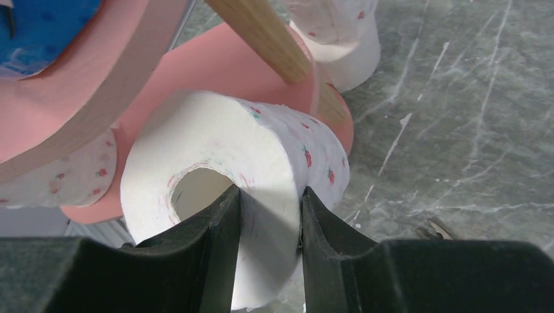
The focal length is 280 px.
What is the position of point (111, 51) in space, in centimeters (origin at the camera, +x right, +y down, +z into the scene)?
(-6.4, -3.9, 10.6)

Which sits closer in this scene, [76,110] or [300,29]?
[76,110]

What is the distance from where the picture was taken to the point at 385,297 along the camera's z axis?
0.119 feet

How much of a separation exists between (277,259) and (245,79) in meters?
0.205

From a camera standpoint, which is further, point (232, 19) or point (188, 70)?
point (188, 70)

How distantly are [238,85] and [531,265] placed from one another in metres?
0.281

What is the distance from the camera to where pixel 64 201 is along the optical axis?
12.44 inches

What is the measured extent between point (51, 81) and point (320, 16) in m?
0.262

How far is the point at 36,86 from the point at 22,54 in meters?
0.022

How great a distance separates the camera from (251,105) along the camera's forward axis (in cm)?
14.2

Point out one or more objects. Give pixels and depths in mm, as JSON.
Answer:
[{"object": "wooden post", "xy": [268, 39], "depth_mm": 197}, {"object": "speckled roll", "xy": [261, 150], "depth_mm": 127}, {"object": "pink shelf", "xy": [210, 65], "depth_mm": 310}]

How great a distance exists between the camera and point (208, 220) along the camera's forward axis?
0.094 meters

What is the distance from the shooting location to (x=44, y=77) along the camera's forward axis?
0.402 feet

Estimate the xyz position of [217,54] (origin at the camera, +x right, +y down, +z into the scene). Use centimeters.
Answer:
(-7.1, -11.0, 30.8)

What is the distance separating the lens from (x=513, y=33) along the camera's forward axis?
14.23 inches

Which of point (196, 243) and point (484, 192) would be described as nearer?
point (196, 243)

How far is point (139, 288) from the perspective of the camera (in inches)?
1.92

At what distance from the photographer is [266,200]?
129 mm
